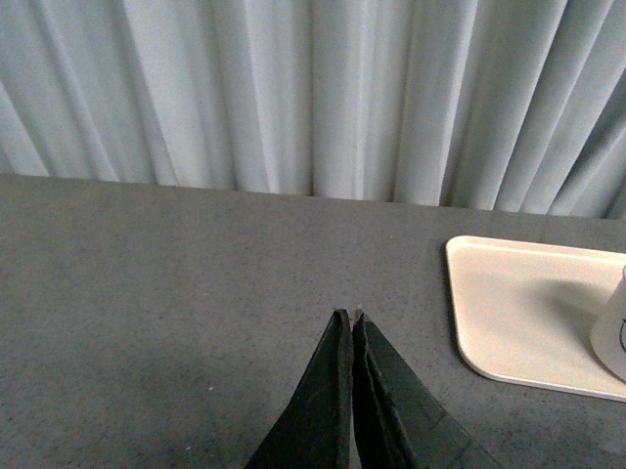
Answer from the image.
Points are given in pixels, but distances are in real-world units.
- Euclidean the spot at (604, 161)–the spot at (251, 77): 50 cm
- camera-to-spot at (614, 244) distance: 53 cm
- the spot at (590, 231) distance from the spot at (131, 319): 62 cm
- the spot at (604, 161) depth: 54 cm
